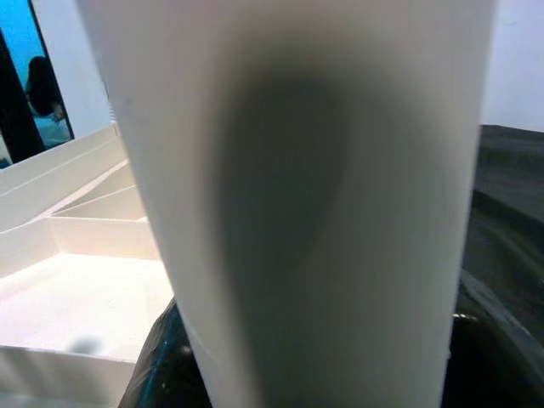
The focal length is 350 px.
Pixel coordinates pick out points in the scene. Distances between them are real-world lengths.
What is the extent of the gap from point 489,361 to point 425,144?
40 millimetres

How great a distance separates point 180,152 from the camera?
0.051 m

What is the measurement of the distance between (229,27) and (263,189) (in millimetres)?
21

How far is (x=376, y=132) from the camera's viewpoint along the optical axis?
48 mm

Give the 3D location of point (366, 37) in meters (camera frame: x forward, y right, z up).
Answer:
(0.045, 0.012, 0.021)

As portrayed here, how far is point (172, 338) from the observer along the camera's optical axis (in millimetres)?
66

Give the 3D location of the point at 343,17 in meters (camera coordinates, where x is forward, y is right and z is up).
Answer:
(0.043, 0.009, 0.023)

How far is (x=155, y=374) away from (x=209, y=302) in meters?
0.017

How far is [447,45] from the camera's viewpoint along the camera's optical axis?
0.061 m

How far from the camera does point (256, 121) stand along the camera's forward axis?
0.150 feet

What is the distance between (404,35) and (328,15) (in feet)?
0.038

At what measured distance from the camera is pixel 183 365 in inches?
2.48

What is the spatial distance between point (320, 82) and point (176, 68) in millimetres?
19

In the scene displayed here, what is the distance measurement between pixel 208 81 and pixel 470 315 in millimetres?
61

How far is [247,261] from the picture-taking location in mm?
53

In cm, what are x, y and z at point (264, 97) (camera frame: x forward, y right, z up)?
(4.5, -0.1, 1.3)

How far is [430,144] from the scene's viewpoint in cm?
5.9

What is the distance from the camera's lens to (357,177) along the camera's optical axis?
0.161 ft
